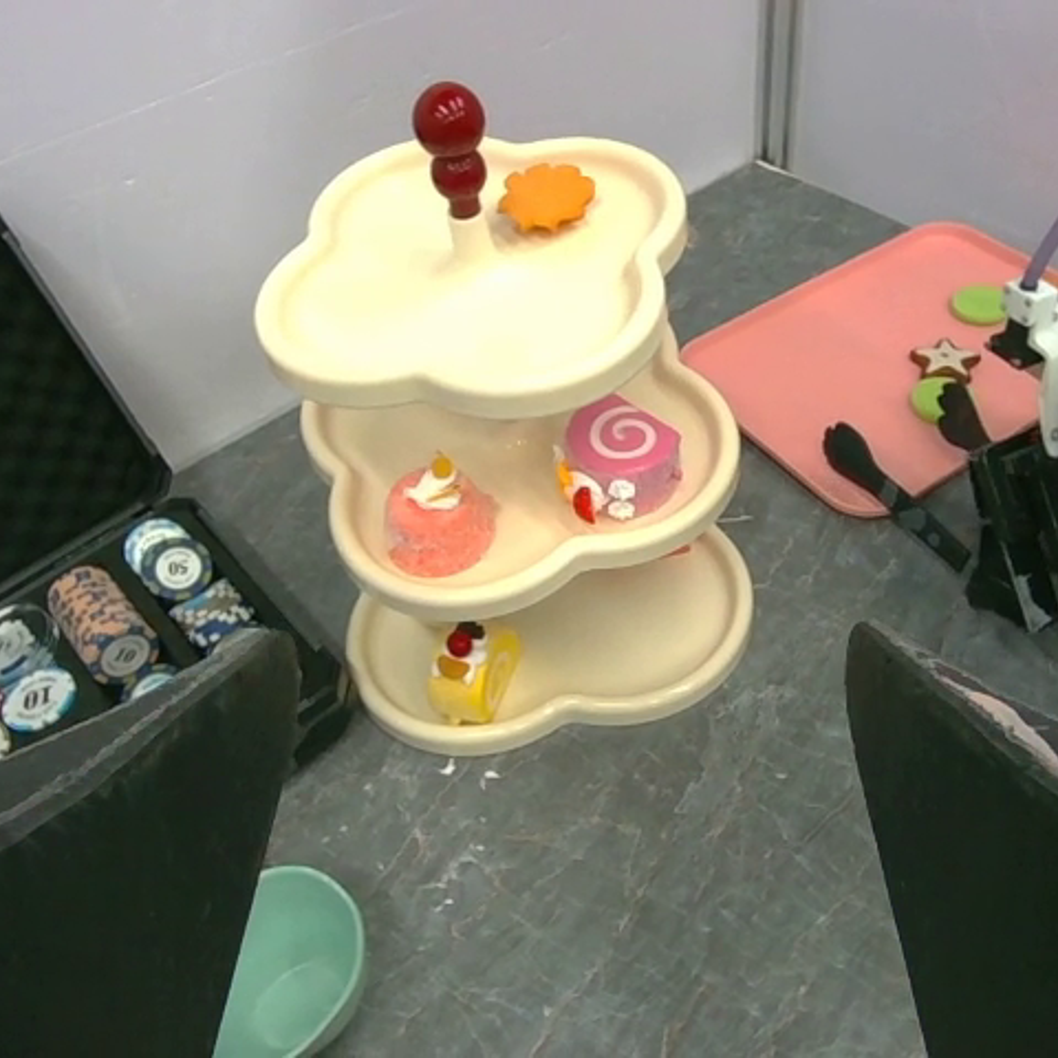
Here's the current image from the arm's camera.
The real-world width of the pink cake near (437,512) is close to 5.5 cm.
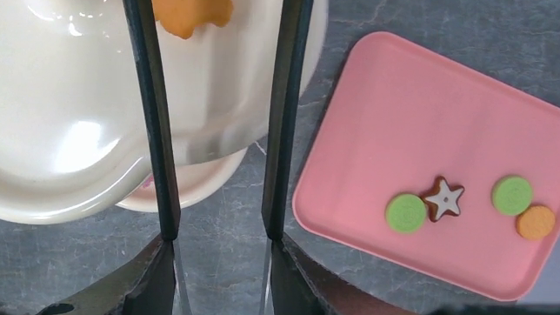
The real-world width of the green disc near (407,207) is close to 4.5 cm.
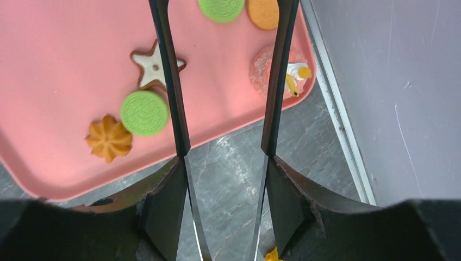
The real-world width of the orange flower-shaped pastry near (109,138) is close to 3.5 cm.
